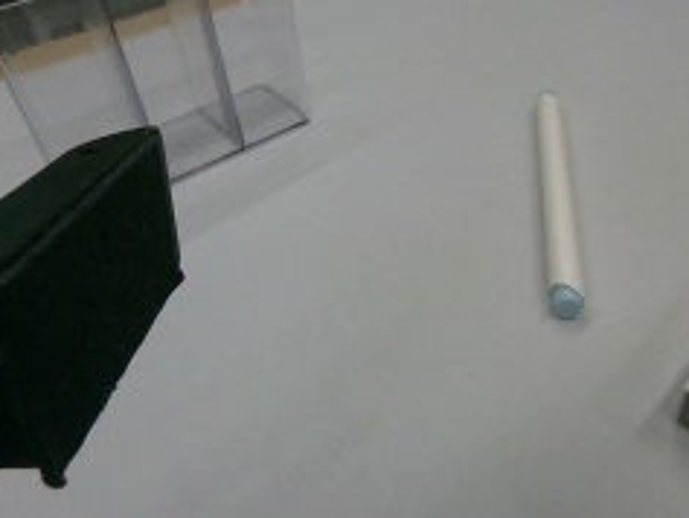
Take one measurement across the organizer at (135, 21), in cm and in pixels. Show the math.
Physical span ~ 12.3 cm
Edges: (11, 88), (291, 21)
Span in the image = sqrt((291 - 11)**2 + (88 - 21)**2) = 288 px
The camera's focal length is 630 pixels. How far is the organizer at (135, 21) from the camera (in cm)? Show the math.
Depth = focal length * physical span / span in the image = 630 * 12.3 / 288 = 26.9 cm
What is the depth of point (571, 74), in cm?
36.9
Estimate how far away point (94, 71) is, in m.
0.262
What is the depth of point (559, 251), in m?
0.238
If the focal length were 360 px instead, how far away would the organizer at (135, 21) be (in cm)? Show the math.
Depth = focal length * physical span / span in the image = 360 * 12.3 / 288 = 15.4 cm
